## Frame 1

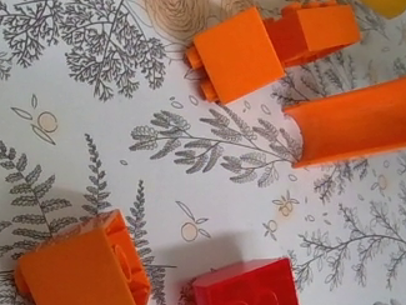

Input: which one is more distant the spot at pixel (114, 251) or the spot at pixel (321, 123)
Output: The spot at pixel (321, 123)
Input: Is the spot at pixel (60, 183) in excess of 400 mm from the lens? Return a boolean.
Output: False
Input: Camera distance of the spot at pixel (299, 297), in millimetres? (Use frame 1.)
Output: 239 mm
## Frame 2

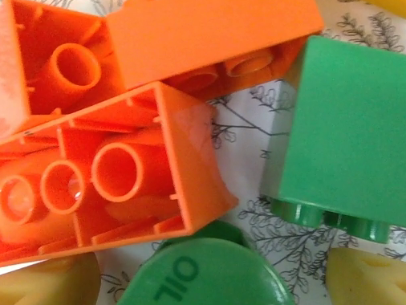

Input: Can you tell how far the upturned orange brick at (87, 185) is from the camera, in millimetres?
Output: 73 mm
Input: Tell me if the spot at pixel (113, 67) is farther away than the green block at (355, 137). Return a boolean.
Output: True
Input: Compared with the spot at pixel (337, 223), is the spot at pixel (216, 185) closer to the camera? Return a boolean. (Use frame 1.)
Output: True
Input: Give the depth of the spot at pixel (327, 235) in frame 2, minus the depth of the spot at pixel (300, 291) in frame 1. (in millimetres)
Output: -144 mm
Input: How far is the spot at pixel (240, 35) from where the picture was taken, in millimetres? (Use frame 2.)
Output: 70 mm
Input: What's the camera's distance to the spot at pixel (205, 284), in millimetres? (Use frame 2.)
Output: 66 mm
